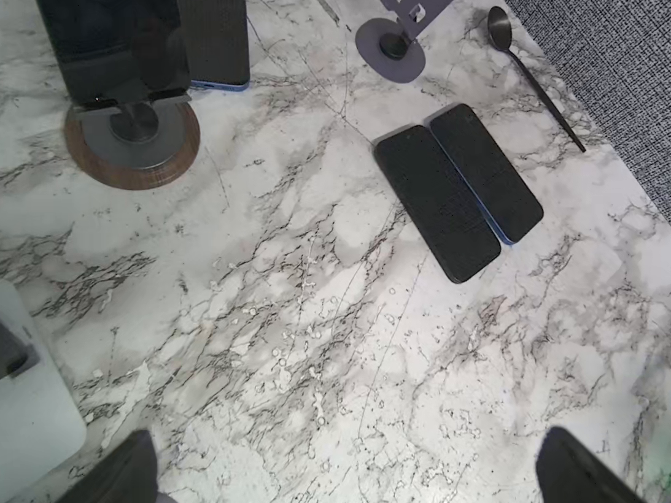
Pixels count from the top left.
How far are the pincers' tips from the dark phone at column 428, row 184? 32.6 centimetres
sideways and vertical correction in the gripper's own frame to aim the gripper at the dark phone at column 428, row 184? right: 8.5 centimetres and down: 6.4 centimetres
